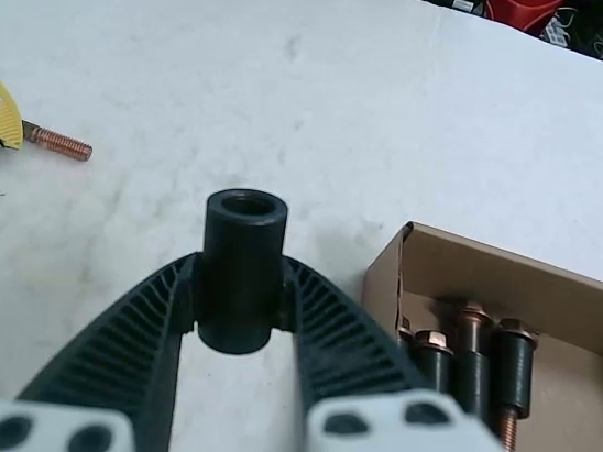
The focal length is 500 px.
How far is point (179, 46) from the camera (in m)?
0.34
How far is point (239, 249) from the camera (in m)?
0.12
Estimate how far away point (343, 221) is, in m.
0.28
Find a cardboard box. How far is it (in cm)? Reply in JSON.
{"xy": [471, 260], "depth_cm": 23.0}
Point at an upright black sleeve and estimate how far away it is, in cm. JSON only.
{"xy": [245, 239], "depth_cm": 12.0}
